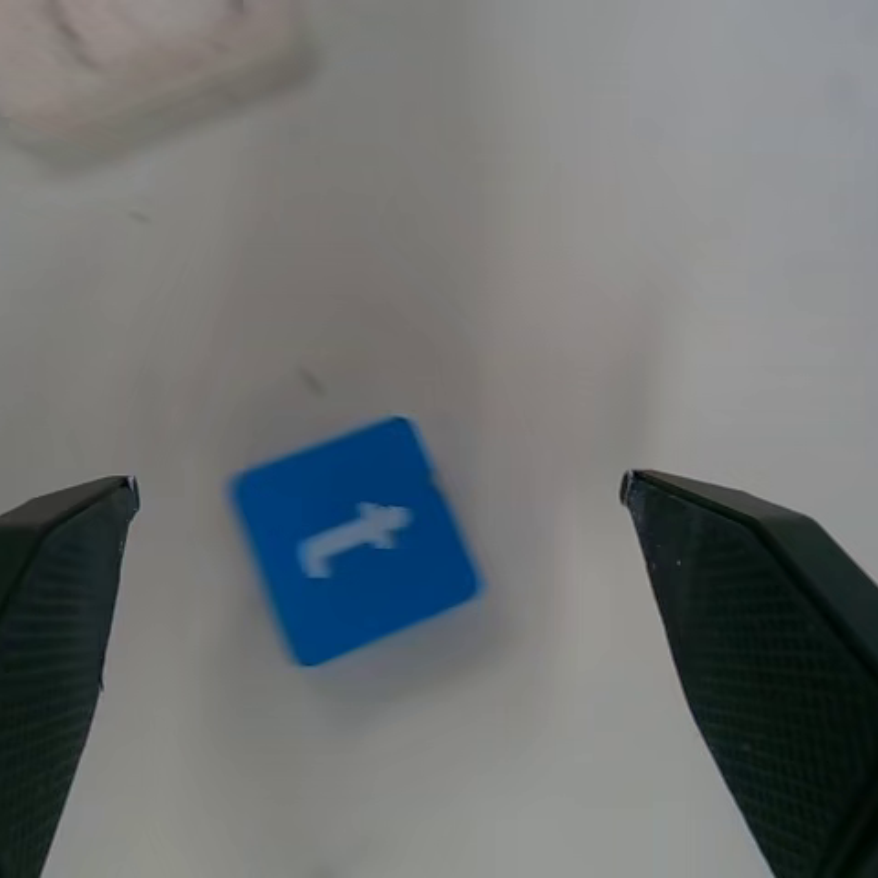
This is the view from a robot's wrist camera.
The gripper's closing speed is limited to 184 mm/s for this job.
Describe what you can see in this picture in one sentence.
A blue square block with a pale mark on it sits on a light surface between two dark gripper fingers, with part of a pale object in the top left corner.
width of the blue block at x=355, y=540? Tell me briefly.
Maybe 1.2 inches.
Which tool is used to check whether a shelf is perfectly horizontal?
A spirit level
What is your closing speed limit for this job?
184 mm/s
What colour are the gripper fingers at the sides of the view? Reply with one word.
Black
